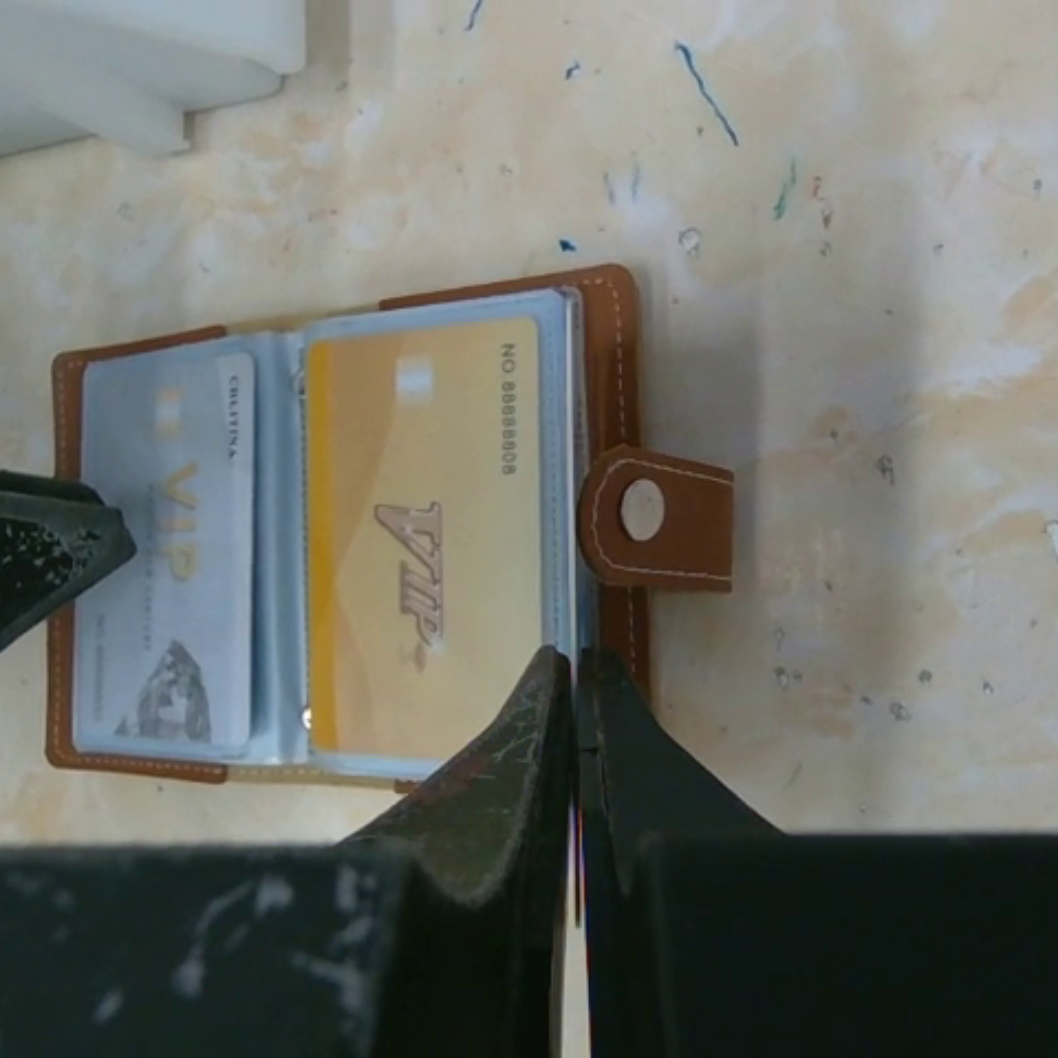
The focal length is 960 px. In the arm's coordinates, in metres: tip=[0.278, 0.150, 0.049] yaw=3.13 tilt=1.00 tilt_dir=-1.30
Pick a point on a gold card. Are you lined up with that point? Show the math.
Gold card: pixel (424, 519)
Where the gripper would land, going straight down: (662, 655)
Gap right in the picture: about -0.043 m
Gap up in the picture: about 0.025 m
Picture right, in the arm's axes = (cos(yaw), sin(yaw)) = (cos(3.13), sin(3.13)) = (-1.000, 0.012)
Picture up, in the arm's axes = (-sin(yaw), cos(yaw)) = (-0.012, -1.000)
Move = gap right * picture right + gap up * picture up = -0.043 * (-1.000, 0.012) + 0.025 * (-0.012, -1.000) = (0.043, -0.026) m
Target = tip + move = (0.278, 0.150) + (0.043, -0.026) = (0.321, 0.124) m
Distance to move = sqrt(0.043^2 + (-0.026)^2) = 0.050 m
Lined up (within 0.02 m)? 0.050 >= 0.02, so no
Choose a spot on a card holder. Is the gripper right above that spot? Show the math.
Card holder: pixel (651, 497)
Where the gripper would land, going straight down: (662, 655)
Gap right in the picture: about 0.007 m
Gap up in the picture: about 0.027 m
Picture right, in the arm's axes = (cos(yaw), sin(yaw)) = (cos(3.13), sin(3.13)) = (-1.000, 0.012)
Picture up, in the arm's axes = (-sin(yaw), cos(yaw)) = (-0.012, -1.000)
Move = gap right * picture right + gap up * picture up = 0.007 * (-1.000, 0.012) + 0.027 * (-0.012, -1.000) = (-0.007, -0.027) m
Target = tip + move = (0.278, 0.150) + (-0.007, -0.027) = (0.271, 0.123) m
Distance to move = sqrt((-0.007)^2 + (-0.027)^2) = 0.028 m
Lined up (within 0.02 m)? 0.028 >= 0.02, so no
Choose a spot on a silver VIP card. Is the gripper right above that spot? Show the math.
Silver VIP card: pixel (170, 450)
Where the gripper would land, going straight down: (662, 655)
Gap right in the picture: about -0.112 m
Gap up in the picture: about 0.043 m
Picture right, in the arm's axes = (cos(yaw), sin(yaw)) = (cos(3.13), sin(3.13)) = (-1.000, 0.012)
Picture up, in the arm's axes = (-sin(yaw), cos(yaw)) = (-0.012, -1.000)
Move = gap right * picture right + gap up * picture up = -0.112 * (-1.000, 0.012) + 0.043 * (-0.012, -1.000) = (0.111, -0.044) m
Target = tip + move = (0.278, 0.150) + (0.111, -0.044) = (0.389, 0.106) m
Distance to move = sqrt(0.111^2 + (-0.044)^2) = 0.119 m
Lined up (within 0.02 m)? 0.119 >= 0.02, so no
